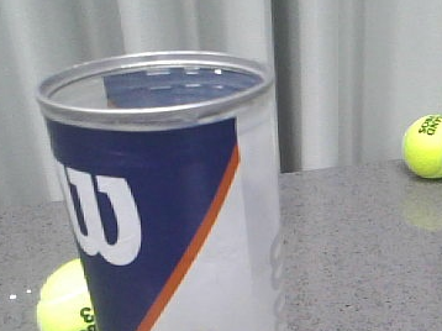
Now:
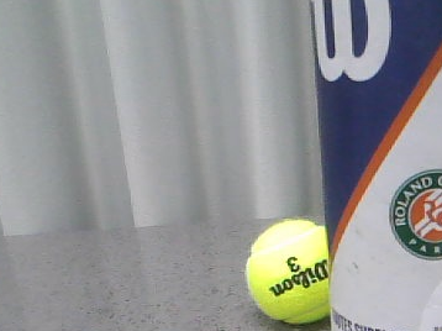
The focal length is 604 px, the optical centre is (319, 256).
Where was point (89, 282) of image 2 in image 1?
out of view
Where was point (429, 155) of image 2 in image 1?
[193, 325]
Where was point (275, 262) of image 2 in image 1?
[68, 313]
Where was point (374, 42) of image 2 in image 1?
[125, 236]
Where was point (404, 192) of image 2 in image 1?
out of view
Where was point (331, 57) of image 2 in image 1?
[85, 235]
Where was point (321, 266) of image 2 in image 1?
hidden
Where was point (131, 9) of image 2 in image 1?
out of view
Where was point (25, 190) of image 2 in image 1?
out of view
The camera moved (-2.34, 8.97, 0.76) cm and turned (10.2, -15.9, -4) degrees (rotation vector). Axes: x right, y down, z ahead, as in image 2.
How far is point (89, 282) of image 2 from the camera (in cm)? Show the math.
In image 1: out of view, so can't triangulate
Estimated depth ≈ 50.8 cm
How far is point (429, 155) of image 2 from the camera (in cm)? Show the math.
In image 1: (193, 325)
Lens distortion: small
Without the rotation = (193, 325) rotated by (-10.2, 15.9, 4) degrees = (353, 432)
Disparity in y = 432 − 155 = 277 px
Pixels from centre = 432 − 256 = 176 px
Depth = (focal length × move down − pixels from centre × move ahead) / disparity = (604 × 8.97 − 176 × 0.76) / 277 = (5417.88 − 133.76) / 277 = 5284.12 / 277 = 19.1 cm
